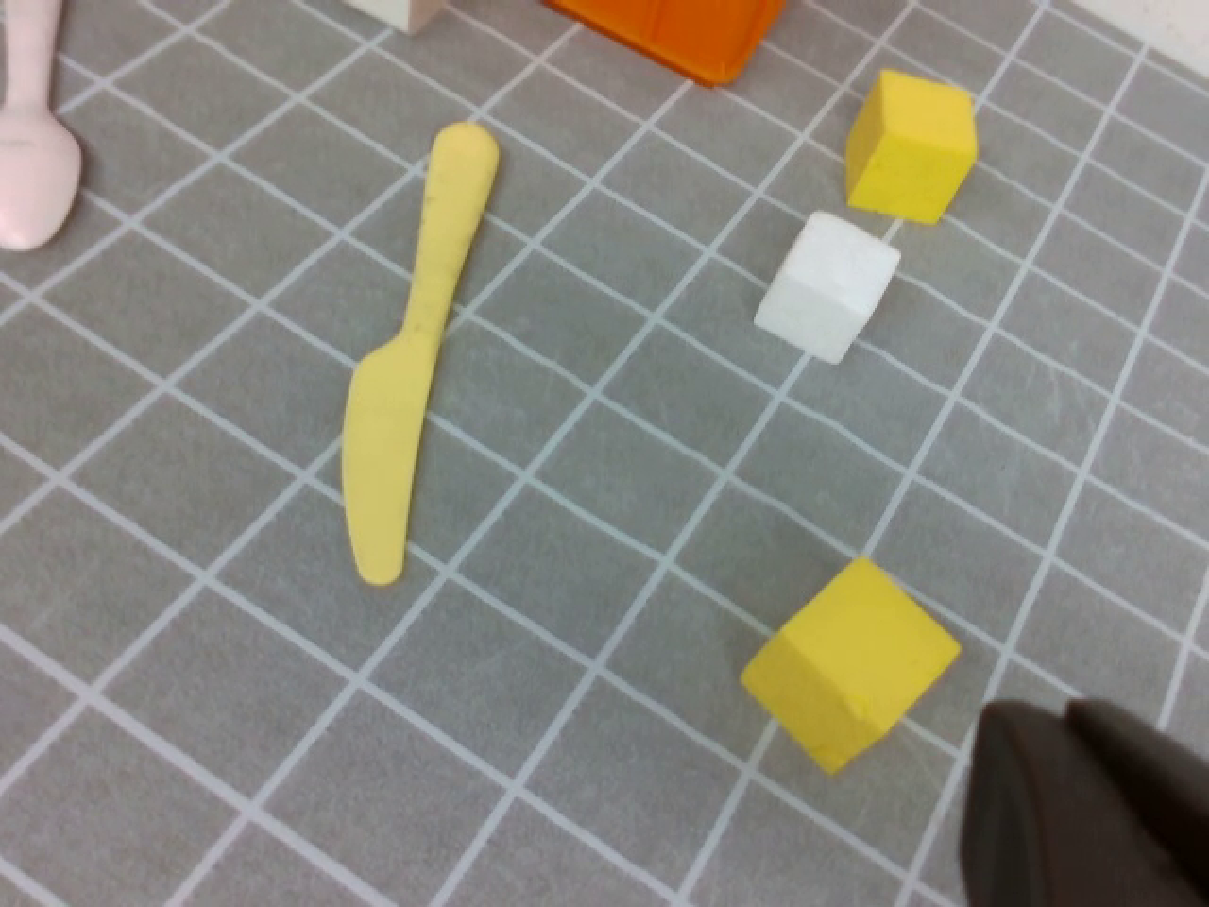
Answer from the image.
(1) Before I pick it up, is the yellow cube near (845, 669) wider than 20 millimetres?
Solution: yes
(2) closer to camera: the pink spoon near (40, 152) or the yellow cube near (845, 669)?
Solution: the yellow cube
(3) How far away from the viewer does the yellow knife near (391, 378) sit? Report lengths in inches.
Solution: approx. 13.2 inches
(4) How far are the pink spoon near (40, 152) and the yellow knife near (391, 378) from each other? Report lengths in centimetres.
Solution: approx. 12.8 centimetres
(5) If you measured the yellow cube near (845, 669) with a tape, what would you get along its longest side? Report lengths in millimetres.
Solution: approx. 47 millimetres
